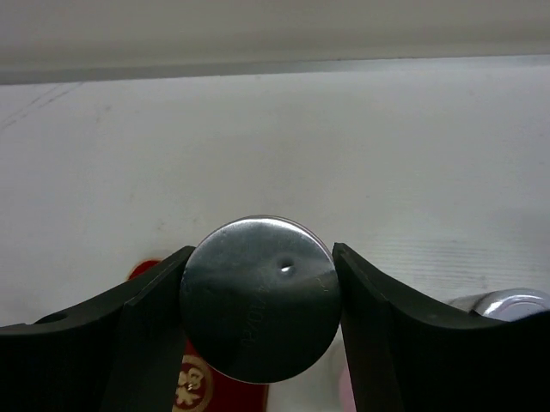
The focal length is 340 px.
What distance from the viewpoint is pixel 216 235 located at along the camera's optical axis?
11.6cm

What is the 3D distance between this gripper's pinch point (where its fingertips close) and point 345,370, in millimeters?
217

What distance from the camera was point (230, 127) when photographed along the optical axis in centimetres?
42.1

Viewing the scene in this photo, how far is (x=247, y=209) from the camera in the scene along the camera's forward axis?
0.382m

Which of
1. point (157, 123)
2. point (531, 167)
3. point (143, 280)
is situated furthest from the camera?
point (157, 123)

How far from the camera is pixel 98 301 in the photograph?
3.44 inches

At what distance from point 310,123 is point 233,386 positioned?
0.297 metres

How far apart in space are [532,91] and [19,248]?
0.634 m

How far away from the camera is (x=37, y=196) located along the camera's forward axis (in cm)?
44.4

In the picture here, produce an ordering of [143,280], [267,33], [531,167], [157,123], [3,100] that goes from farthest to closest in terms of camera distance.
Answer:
[3,100]
[157,123]
[267,33]
[531,167]
[143,280]

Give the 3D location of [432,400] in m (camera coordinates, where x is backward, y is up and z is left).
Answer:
(-0.060, -0.035, -0.028)

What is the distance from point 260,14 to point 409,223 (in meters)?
0.279

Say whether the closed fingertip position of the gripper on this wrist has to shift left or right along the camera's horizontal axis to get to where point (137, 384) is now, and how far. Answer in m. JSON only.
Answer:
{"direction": "left", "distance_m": 0.030}

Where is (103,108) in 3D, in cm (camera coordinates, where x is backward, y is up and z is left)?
(-47.0, 14.1, 24.3)

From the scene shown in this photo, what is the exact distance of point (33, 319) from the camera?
387 millimetres

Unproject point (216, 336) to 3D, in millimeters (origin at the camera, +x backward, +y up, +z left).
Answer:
(-111, -42, 20)

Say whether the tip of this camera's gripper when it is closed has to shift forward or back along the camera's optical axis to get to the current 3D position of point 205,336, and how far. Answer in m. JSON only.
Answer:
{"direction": "back", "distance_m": 0.037}

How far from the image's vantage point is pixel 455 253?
32.7 centimetres

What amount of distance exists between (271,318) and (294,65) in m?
0.392

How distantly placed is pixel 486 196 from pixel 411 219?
79 mm

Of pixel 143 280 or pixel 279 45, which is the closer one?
pixel 143 280

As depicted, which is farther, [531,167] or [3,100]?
[3,100]

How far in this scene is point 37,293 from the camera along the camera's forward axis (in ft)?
1.304

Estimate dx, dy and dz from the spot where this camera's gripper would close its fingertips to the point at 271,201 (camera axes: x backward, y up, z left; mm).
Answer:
(-230, 28, 0)

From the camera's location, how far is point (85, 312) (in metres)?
0.078

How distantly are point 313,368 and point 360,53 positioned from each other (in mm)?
363

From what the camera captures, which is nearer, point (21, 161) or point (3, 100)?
point (21, 161)
